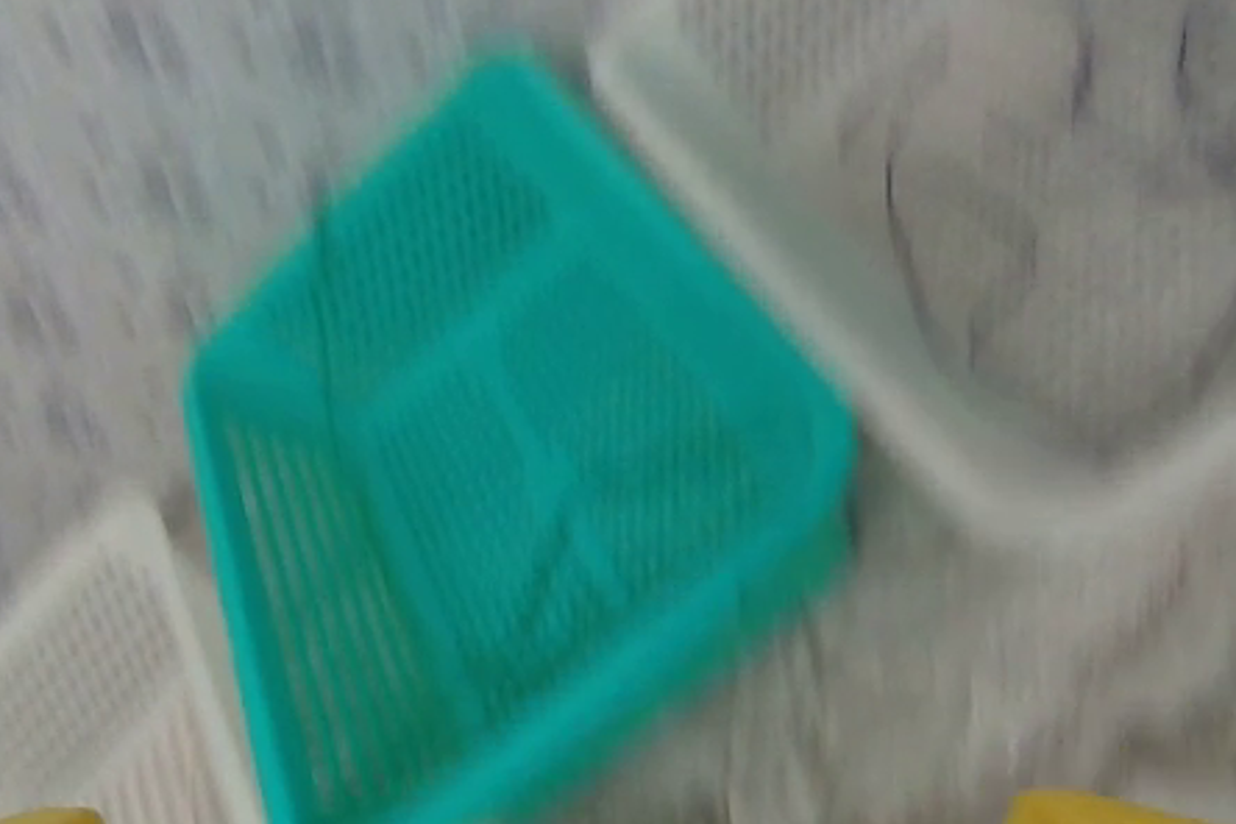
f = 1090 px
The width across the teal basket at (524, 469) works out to 25.7 centimetres.
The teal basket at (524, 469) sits 55.4 centimetres from the camera.
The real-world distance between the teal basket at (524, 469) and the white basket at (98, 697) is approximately 29.3 centimetres.
